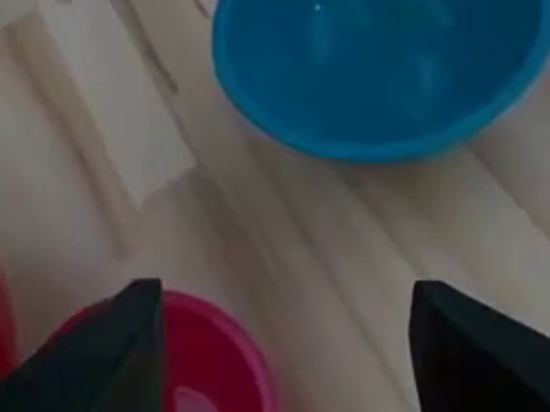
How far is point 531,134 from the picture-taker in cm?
35.3

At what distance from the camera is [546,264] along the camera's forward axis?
327 mm

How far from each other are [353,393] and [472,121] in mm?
129

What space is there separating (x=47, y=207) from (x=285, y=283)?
149 millimetres

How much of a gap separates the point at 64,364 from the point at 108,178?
333mm

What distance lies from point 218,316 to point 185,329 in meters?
0.022

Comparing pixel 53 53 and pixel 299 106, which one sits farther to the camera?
pixel 53 53

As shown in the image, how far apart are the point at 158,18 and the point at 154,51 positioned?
0.082 feet

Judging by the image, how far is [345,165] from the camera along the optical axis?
0.369 m

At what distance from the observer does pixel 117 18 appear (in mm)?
447

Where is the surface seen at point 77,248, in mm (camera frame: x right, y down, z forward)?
(-109, 23, 383)

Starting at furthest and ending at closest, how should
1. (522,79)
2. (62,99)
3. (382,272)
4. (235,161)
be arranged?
1. (62,99)
2. (235,161)
3. (382,272)
4. (522,79)

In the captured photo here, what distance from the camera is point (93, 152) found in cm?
40.7

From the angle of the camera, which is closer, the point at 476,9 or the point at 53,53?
the point at 476,9

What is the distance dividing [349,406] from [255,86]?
0.152 metres

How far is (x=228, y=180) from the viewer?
38.0 centimetres

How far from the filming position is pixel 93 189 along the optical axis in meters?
0.397

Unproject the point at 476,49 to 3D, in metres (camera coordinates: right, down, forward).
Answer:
(0.093, -0.074, 0.339)

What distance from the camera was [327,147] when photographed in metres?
0.302

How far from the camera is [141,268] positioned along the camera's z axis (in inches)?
14.56

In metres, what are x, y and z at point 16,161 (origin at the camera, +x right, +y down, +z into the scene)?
(-0.157, -0.027, 0.418)

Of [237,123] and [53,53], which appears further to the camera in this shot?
[53,53]

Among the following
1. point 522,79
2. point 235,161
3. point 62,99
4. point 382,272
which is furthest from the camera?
point 62,99
